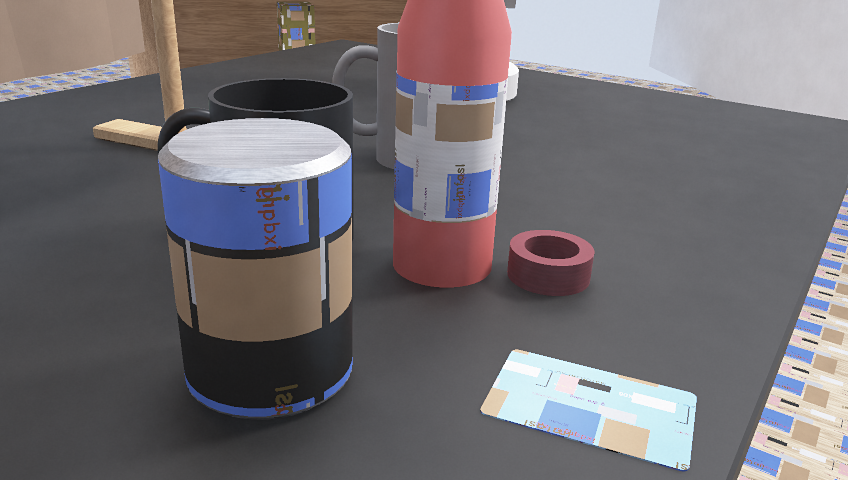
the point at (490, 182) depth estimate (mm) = 393
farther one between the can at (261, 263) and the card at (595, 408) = card
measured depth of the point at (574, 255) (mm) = 426
